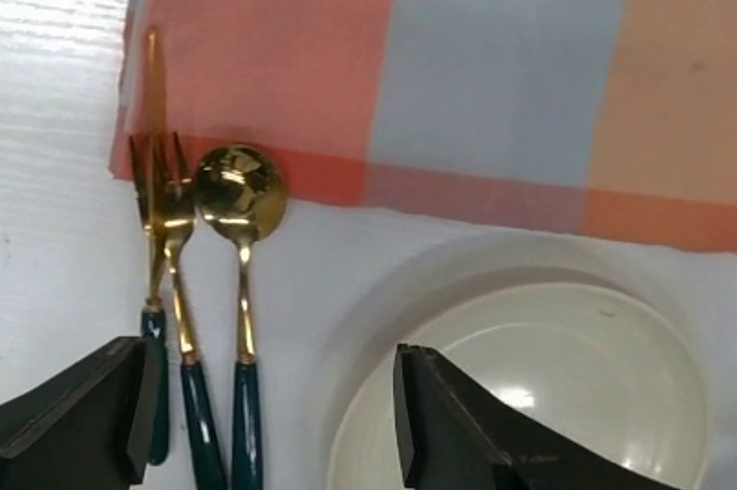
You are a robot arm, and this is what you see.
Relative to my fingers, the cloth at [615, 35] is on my right.
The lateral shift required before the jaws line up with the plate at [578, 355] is 15 cm to the right.
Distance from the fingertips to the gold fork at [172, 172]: 17 cm.
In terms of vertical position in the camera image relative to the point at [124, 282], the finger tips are further down.
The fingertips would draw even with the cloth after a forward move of 20 cm.
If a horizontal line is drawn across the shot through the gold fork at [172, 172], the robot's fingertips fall below it.
